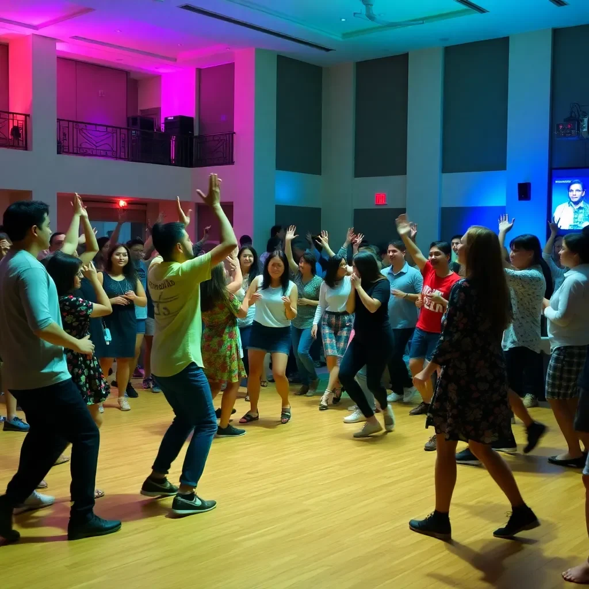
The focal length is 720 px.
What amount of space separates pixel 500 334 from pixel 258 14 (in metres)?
8.83

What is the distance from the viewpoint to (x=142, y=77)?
633 inches

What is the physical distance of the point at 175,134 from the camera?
14.2 m

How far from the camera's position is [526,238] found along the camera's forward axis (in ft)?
18.2

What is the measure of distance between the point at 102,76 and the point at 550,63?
9.19m

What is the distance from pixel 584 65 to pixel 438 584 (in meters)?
10.0

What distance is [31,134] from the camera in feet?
39.3

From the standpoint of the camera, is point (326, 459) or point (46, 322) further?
point (326, 459)

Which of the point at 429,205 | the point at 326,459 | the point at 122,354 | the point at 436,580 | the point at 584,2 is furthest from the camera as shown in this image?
the point at 429,205

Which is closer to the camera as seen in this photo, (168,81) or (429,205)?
(429,205)

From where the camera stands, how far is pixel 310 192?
559 inches

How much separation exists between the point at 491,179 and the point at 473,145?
2.32ft

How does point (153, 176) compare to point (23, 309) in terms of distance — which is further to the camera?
point (153, 176)

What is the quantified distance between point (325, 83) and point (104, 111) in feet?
16.2

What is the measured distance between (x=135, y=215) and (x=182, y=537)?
12309 mm

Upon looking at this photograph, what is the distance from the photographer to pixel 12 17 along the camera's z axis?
1149cm

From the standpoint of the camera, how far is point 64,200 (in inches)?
580

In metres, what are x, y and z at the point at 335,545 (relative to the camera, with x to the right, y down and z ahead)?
(0.21, 1.30, 3.71)

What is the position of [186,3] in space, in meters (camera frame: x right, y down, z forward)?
(-1.59, -4.30, 10.57)

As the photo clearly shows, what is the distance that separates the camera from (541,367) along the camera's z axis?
7.54 metres

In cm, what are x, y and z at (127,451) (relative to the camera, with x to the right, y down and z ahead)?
(-129, 122, 554)

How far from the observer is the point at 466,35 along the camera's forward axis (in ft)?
39.3

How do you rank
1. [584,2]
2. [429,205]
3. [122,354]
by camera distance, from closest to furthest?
[122,354] < [584,2] < [429,205]
